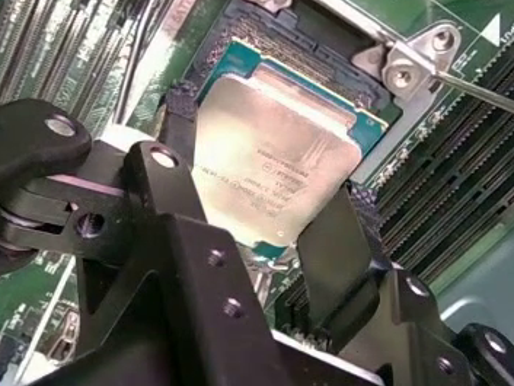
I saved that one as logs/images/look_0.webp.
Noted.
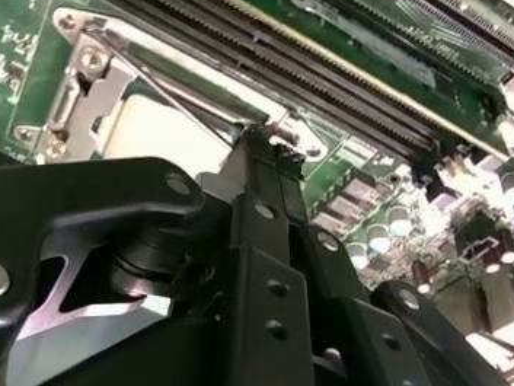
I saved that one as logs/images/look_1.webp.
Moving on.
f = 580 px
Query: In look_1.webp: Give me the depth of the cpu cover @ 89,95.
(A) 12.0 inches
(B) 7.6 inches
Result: B
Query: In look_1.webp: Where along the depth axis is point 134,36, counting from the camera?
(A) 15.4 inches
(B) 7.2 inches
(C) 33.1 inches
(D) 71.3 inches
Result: B
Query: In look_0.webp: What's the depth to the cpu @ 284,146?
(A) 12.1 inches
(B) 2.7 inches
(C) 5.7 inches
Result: C
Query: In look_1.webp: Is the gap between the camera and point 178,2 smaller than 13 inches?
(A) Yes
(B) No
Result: A
